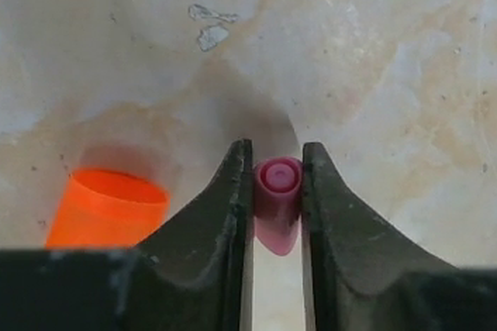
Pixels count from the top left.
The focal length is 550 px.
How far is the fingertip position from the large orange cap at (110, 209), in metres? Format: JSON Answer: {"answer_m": 0.046}
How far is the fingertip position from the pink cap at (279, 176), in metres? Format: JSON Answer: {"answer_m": 0.016}
